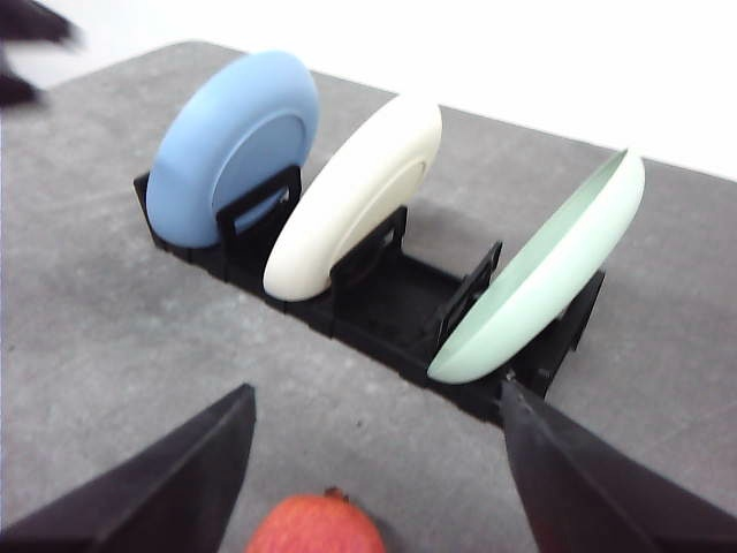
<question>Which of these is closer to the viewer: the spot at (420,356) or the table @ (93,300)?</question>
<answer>The spot at (420,356) is in front.</answer>
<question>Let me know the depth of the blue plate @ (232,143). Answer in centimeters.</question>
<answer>Estimated at 39.9 centimeters.</answer>
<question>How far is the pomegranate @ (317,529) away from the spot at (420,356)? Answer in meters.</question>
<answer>I'd say 0.170 meters.</answer>
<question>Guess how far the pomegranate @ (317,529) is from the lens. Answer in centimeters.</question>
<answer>I'd say 25.5 centimeters.</answer>
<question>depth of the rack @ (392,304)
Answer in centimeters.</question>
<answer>That's 46.5 centimeters.</answer>
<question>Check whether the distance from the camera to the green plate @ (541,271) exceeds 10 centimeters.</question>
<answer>yep</answer>
